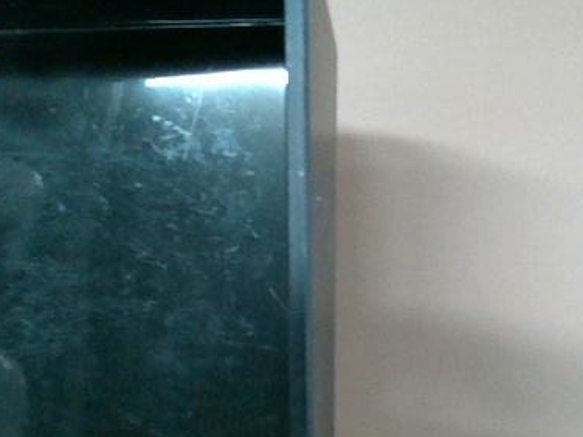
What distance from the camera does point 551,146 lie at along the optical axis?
11.82 inches

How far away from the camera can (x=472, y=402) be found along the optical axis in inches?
11.87

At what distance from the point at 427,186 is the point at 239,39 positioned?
0.13m

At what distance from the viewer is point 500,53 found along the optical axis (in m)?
0.30

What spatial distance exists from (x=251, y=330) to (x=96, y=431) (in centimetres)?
7.2

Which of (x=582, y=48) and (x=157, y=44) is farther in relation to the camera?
(x=582, y=48)

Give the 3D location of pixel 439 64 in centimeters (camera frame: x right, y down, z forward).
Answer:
(7.6, -7.9, 30.8)

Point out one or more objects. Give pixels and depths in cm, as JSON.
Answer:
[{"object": "box", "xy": [300, 206], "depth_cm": 10.7}]

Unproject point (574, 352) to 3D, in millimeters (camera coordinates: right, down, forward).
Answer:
(148, 70, 296)

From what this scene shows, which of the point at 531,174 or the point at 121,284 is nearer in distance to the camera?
the point at 121,284

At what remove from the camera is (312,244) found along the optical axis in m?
0.12

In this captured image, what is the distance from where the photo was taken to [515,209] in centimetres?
30.1

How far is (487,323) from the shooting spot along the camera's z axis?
302 mm

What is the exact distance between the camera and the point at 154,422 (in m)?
0.23

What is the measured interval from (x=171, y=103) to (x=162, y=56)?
0.055 ft

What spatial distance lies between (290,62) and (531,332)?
0.806ft

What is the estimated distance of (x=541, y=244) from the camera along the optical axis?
0.30 meters
